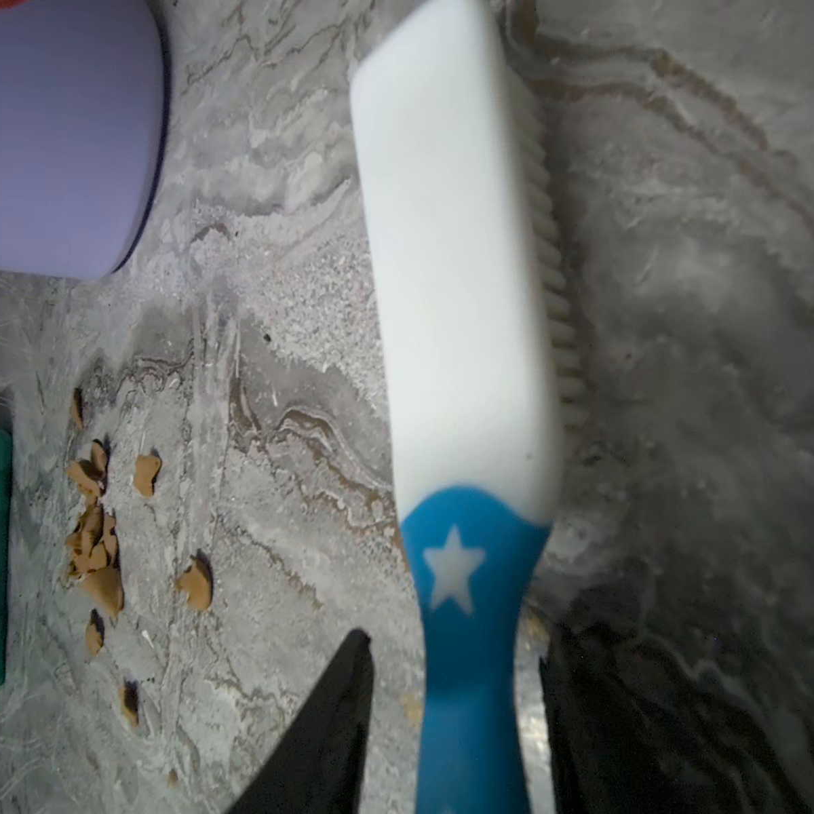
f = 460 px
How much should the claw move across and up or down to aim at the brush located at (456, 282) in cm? left 0.1; up 6.9
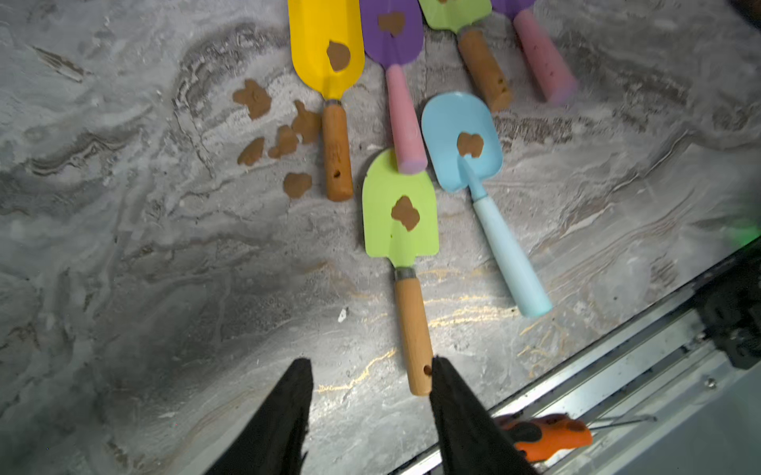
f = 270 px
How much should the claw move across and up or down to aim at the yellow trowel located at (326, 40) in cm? left 4.7; up 12.1
